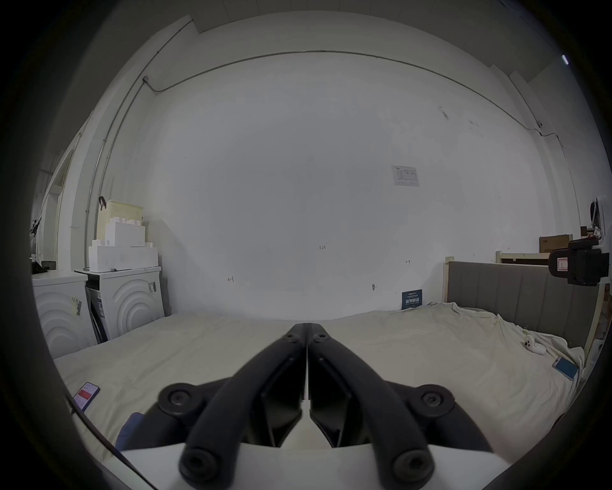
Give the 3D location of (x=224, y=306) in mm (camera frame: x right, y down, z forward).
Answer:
(-585, 439, 1164)

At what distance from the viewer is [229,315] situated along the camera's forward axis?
3.799 feet

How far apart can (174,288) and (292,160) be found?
135.8cm

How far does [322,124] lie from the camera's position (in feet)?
3.91

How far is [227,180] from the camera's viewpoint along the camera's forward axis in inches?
47.25

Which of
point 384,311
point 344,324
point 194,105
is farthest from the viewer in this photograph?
point 194,105

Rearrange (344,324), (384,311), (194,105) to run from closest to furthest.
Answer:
1. (344,324)
2. (384,311)
3. (194,105)

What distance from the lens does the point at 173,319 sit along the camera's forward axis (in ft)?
3.00

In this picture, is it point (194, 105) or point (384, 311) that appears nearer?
point (384, 311)

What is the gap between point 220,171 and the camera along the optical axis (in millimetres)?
1205

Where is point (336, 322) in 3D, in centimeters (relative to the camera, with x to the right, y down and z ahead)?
(18.1, 46.2, 101.9)

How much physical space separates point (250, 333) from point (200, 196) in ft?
3.44

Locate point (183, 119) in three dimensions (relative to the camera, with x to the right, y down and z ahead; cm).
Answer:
(-123.8, -126.3, 123.6)

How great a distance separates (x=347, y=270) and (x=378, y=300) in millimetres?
303

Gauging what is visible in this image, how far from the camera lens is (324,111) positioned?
3.923 feet

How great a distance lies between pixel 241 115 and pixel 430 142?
1650mm

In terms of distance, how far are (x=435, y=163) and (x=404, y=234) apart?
2.379 ft

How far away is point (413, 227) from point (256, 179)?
1.17 metres

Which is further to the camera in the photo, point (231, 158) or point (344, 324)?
point (231, 158)

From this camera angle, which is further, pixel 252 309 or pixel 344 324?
pixel 252 309

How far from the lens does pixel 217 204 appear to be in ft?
3.92

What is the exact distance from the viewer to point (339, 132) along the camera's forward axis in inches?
46.75

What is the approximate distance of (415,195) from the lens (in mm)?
1162
